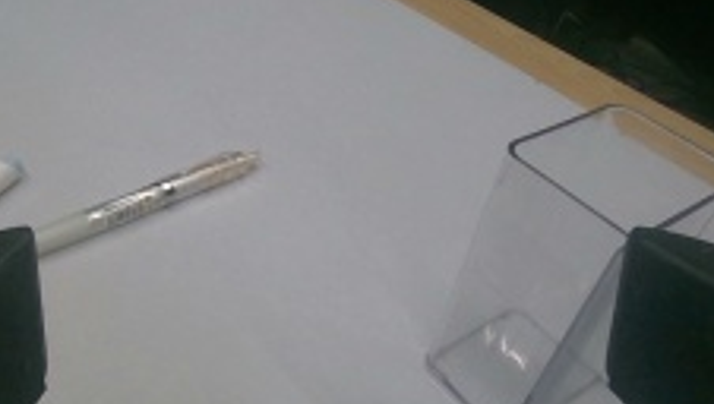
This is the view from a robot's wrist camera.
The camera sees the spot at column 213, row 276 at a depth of 0.282 m.
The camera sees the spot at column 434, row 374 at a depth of 0.268 m.
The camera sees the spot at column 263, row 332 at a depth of 0.265 m.
